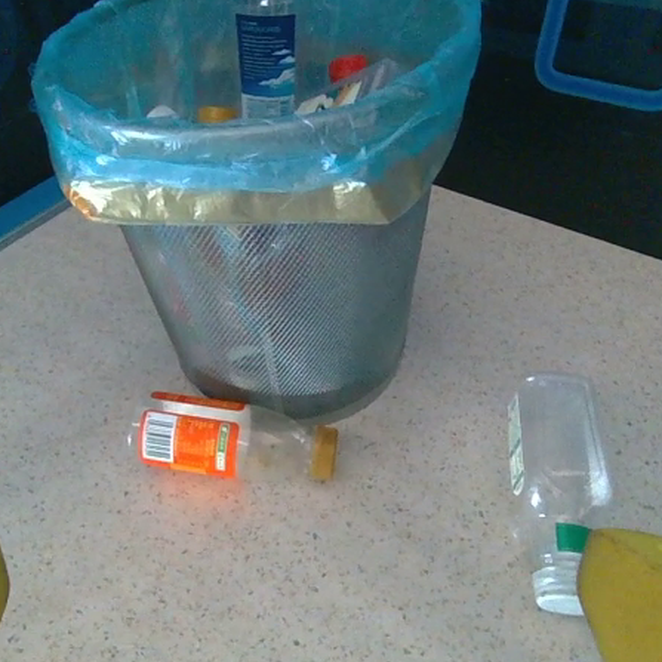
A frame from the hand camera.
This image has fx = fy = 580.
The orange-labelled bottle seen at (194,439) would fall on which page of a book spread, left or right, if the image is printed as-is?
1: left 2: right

1: left

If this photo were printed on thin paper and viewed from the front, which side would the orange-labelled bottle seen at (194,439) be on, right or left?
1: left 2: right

1: left

